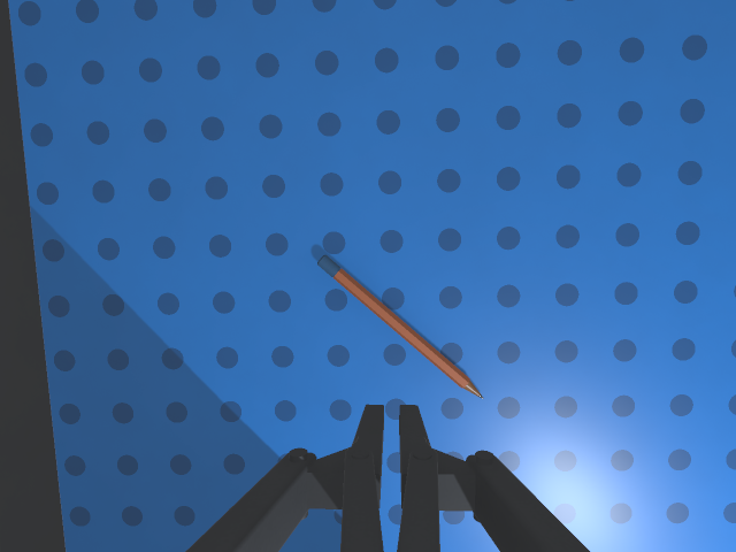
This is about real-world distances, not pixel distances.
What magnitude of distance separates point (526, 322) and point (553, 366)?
0.037m

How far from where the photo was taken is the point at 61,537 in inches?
27.45

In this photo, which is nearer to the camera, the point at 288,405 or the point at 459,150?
the point at 459,150

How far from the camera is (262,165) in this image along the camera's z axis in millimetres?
318

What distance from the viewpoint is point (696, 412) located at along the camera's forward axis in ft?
1.018

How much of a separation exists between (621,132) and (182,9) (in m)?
0.302

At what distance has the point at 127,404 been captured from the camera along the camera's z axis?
1.126ft

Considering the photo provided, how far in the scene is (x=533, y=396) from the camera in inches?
12.54

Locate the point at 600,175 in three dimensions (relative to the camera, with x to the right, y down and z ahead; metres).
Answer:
(0.156, -0.067, 0.300)

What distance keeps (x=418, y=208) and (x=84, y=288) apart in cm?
24.2

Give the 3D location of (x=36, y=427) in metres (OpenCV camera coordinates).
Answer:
(-0.454, 0.208, 0.657)

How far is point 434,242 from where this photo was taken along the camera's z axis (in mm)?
313

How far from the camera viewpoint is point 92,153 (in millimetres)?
326

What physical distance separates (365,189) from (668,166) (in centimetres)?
20.2

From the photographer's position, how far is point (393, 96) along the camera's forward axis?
306mm
